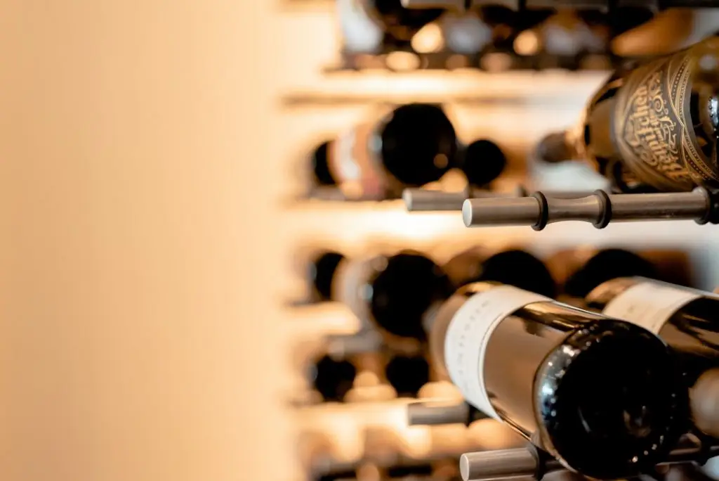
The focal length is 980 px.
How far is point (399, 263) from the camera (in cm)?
108.1
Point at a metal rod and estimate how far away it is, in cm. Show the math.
Position in the image: (591, 209)
Edge pixels: (461, 213), (714, 204)
Size in the image = √((714 - 461)² + (213 - 204)²) = 253 px
Actual size ≈ 21.0 cm
Distance from the camera = focal length · actual size / size in the image = 980 · 21.0 / 253 = 81.3 cm
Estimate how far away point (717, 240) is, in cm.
97.8
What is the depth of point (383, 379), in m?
1.220
